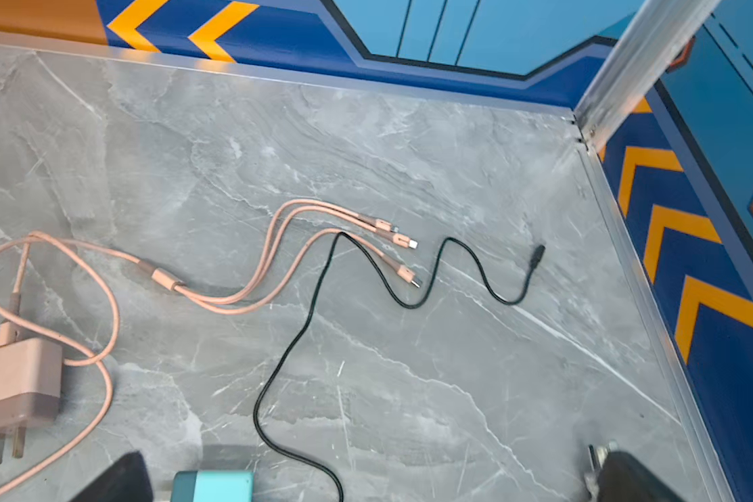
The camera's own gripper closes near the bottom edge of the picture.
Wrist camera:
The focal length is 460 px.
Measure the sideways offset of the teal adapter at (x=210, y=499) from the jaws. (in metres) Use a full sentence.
With respect to the gripper tips, the lateral displacement of the teal adapter at (x=210, y=499) is 0.095 m to the left.
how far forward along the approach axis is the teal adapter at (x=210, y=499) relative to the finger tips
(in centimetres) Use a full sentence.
Along the gripper's pointing direction, the teal adapter at (x=210, y=499) lies ahead of the fingertips by 10.2 cm.
